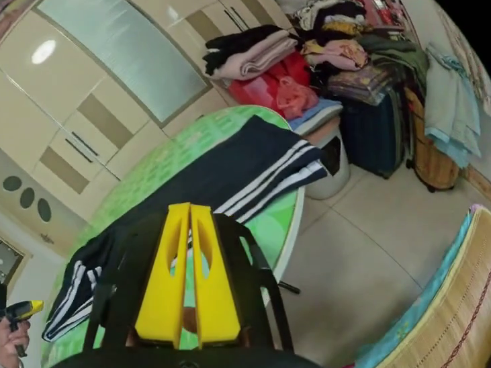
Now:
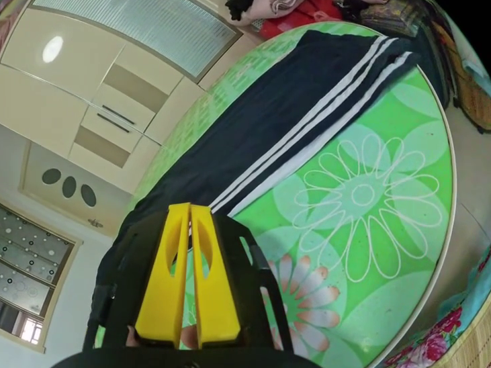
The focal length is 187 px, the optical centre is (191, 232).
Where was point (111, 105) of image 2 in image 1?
[80, 133]
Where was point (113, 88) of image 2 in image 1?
[85, 117]
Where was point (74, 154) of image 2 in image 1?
[37, 172]
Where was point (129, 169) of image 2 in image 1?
[86, 197]
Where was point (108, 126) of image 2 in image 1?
[73, 153]
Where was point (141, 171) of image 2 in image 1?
[97, 200]
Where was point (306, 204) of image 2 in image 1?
hidden
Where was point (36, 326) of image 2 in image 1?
out of view
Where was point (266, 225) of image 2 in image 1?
hidden
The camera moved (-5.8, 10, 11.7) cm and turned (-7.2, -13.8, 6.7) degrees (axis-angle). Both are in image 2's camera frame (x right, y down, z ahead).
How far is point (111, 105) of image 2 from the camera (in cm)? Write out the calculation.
Same point in image 1: (80, 133)
Lens distortion: too large to triangulate
Depth by eye ≈ 97.8 cm
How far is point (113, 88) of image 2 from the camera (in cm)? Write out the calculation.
Same point in image 1: (85, 117)
Lens distortion: too large to triangulate
Depth by eye ≈ 90.6 cm
